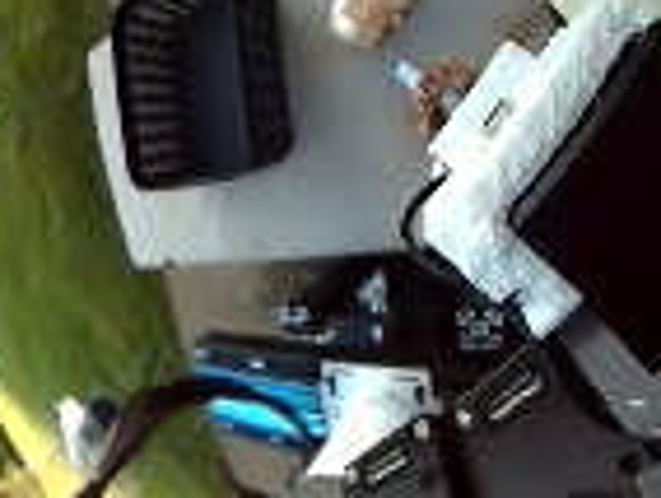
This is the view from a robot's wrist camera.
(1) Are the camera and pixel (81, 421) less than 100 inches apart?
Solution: Yep
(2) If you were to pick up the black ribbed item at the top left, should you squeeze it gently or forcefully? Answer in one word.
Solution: Gently
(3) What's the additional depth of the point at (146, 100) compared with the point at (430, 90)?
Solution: 7.3 inches
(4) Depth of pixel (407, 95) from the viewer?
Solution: 19.1 inches
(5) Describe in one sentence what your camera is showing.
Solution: A blurry view shows a black ribbed object and some small brownish items on a light grey surface, with white, black and blue equipment nearby and green ground to the left.
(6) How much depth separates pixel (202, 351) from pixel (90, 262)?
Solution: 55.9 inches
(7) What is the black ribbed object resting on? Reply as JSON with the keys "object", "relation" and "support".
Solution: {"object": "black ribbed object", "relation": "on", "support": "light grey surface"}
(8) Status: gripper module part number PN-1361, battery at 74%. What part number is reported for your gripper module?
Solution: It is PN-1361.
